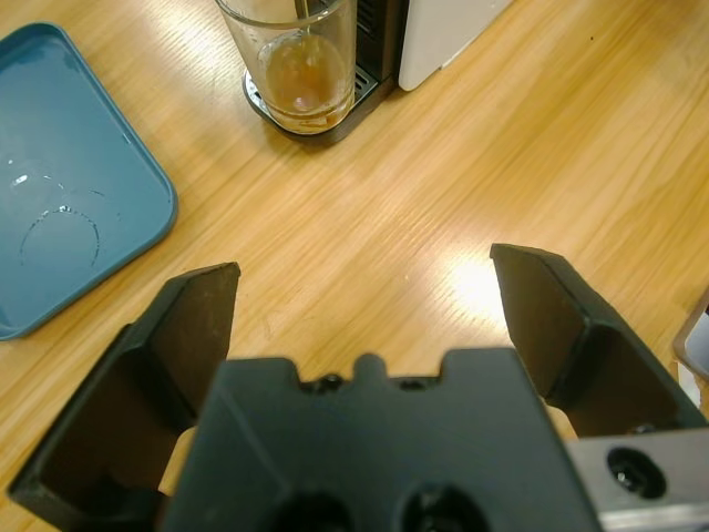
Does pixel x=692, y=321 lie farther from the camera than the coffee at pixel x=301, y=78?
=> Yep
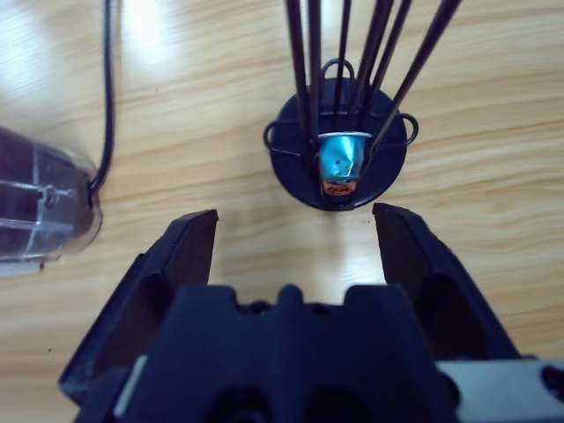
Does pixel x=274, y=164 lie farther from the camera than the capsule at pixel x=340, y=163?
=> Yep
